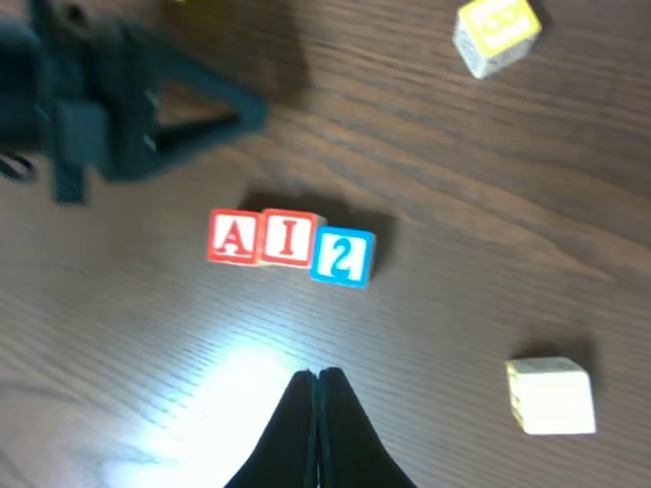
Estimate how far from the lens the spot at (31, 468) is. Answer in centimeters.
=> I'd estimate 30.2 cm.
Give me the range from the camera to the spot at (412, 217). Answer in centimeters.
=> About 25.7 cm.
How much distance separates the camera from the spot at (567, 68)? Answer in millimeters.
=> Approximately 244 mm.
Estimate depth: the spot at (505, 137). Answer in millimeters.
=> Estimated at 249 mm.
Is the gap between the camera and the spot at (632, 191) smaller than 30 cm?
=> yes
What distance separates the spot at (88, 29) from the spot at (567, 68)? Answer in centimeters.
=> I'd say 23.9 cm.
